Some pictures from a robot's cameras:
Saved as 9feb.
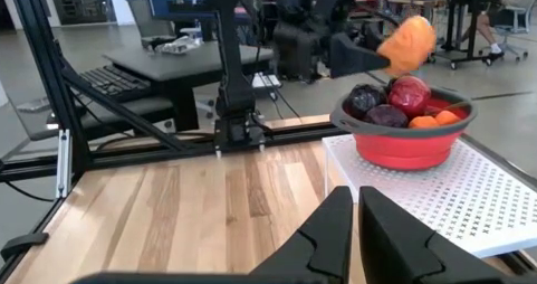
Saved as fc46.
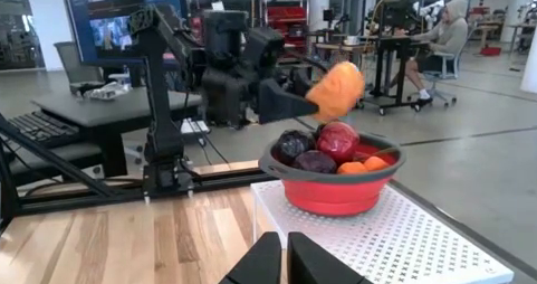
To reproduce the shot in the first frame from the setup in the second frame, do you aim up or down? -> down
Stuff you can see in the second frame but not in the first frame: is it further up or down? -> up
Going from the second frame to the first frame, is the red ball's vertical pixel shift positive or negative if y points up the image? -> positive
